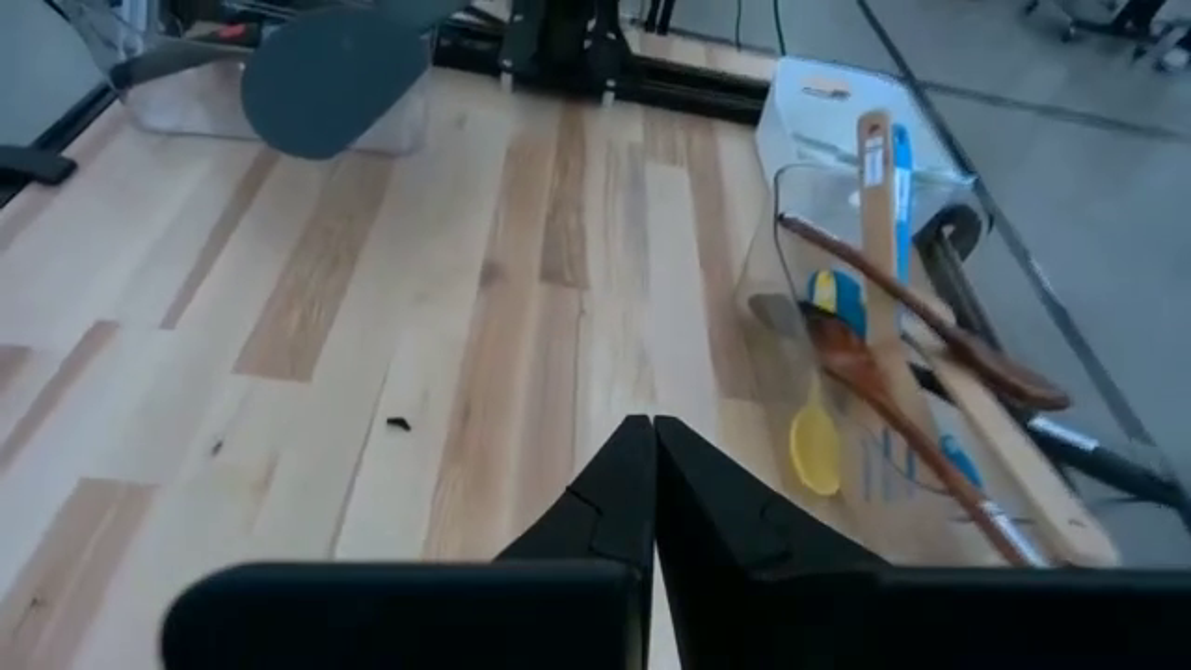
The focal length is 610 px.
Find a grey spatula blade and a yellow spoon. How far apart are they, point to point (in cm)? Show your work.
Grey spatula blade: pixel (341, 62), depth: about 42.0 cm
Yellow spoon: pixel (812, 427), depth: about 39.8 cm
Gap across the image: about 40.7 cm
Depth gap = 42.0 - 39.8 = 2.2 cm
Total distance = sqrt(gap across the image^2 + depth gap^2) = sqrt(40.7^2 + 2.2^2) = 40.8 cm
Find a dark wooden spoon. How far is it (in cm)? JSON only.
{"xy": [1007, 375], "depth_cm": 35.2}
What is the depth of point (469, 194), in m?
0.510
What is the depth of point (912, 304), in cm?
38.4
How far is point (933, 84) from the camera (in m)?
3.100
